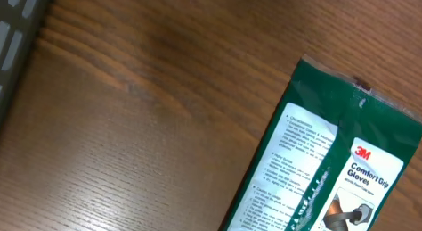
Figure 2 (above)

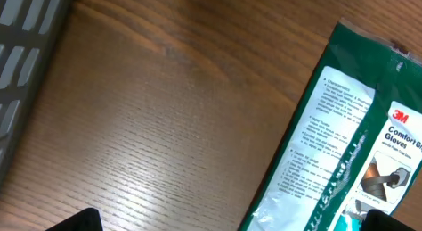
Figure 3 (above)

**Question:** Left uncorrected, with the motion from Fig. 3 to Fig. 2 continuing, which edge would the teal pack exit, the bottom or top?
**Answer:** bottom

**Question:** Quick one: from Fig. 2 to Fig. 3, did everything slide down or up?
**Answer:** up

